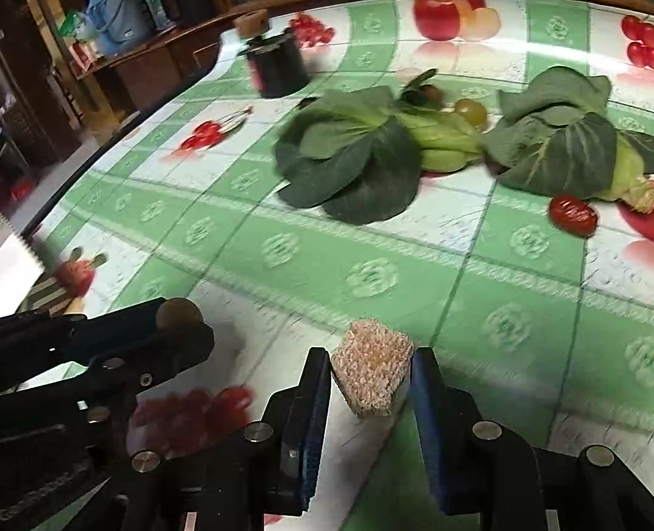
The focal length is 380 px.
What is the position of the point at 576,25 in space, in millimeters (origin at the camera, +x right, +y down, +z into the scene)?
(214, -216, 227)

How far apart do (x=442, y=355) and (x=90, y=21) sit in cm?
201.5

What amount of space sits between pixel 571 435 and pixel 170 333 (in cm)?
16.0

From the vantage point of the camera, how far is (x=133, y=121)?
434 millimetres

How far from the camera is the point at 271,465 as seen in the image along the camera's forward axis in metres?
0.073

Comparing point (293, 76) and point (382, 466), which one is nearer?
point (382, 466)

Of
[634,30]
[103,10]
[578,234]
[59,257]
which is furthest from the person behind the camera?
[103,10]

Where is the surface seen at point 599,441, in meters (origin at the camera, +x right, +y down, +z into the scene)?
(0.102, 0.068, 0.104)

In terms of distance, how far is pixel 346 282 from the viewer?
0.185m

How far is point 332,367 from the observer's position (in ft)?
0.388

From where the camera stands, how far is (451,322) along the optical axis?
0.511 ft

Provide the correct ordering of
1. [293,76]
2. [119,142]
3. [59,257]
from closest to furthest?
1. [59,257]
2. [293,76]
3. [119,142]

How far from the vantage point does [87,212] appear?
0.324 m

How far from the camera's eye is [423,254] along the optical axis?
18.3 cm

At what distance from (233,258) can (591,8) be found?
14.02 inches

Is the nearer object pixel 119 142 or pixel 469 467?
pixel 469 467

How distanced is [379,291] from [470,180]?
9.4cm

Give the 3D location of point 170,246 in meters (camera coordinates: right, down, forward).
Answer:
(-0.108, -0.013, 0.243)

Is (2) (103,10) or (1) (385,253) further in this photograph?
(2) (103,10)

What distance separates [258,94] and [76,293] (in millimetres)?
275

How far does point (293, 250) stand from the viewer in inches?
8.17

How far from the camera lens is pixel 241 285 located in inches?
7.96

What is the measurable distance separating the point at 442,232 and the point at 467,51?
0.756 feet
